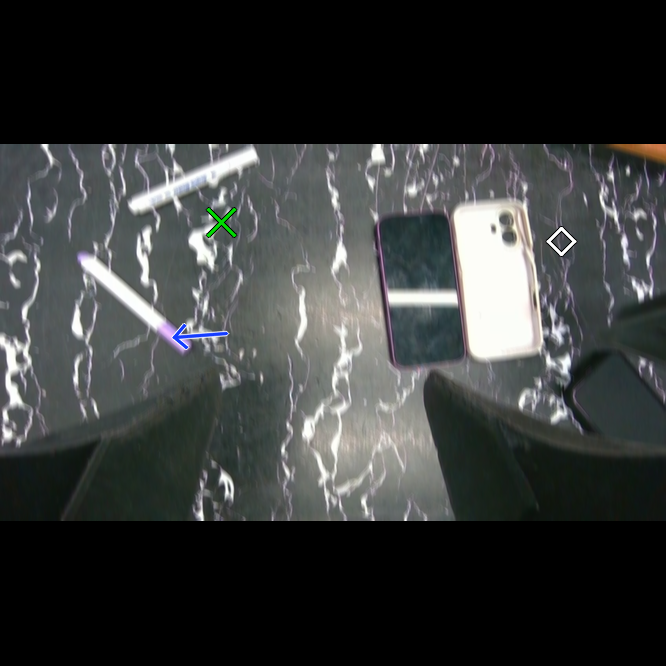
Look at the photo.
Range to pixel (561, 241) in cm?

About 34.3 cm

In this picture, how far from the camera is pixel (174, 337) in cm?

About 29.6 cm

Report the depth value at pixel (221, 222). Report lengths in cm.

About 31.2 cm

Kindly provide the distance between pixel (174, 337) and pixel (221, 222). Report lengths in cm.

About 11.3 cm

